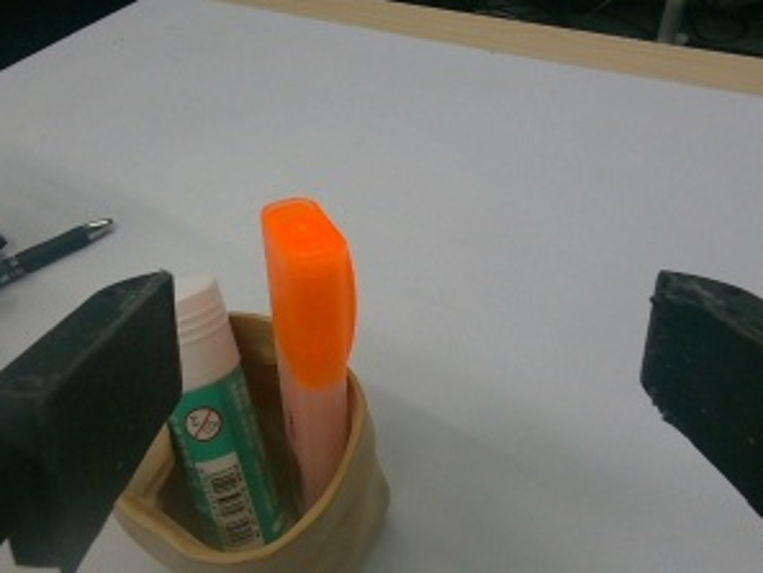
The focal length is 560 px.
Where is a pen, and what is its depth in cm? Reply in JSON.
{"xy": [70, 242], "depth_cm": 31.9}
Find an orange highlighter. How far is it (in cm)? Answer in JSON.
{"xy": [309, 260], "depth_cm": 11.6}
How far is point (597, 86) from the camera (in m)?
0.368
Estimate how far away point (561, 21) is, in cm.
144.9
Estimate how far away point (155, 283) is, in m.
0.085
